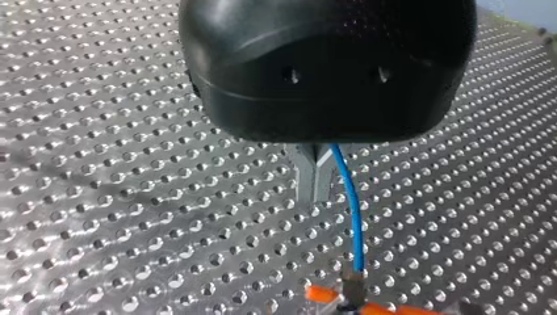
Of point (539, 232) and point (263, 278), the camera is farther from point (539, 232).
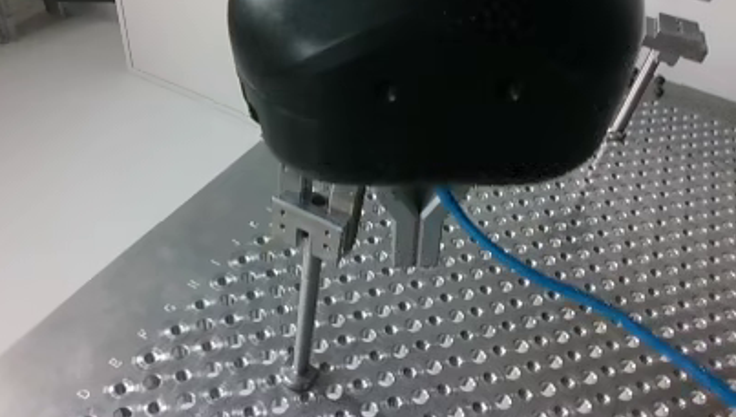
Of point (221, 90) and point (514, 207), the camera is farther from point (221, 90).
